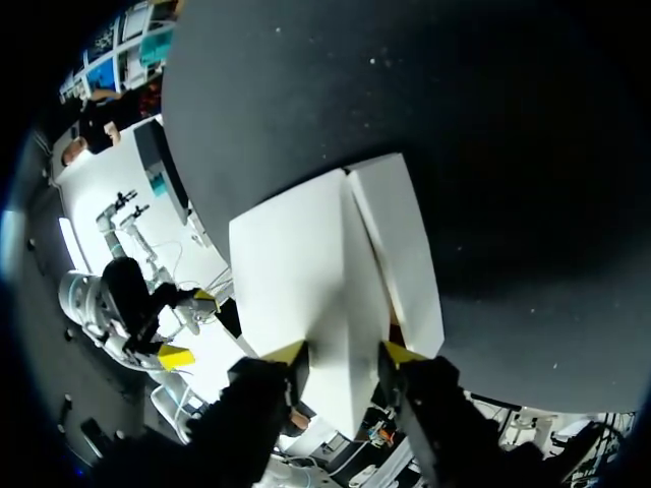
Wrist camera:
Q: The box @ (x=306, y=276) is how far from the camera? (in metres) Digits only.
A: 0.109
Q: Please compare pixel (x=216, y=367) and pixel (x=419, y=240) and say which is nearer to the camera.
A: pixel (x=419, y=240)
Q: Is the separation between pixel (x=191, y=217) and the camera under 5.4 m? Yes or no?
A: yes
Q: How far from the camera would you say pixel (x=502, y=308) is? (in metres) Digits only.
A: 0.099
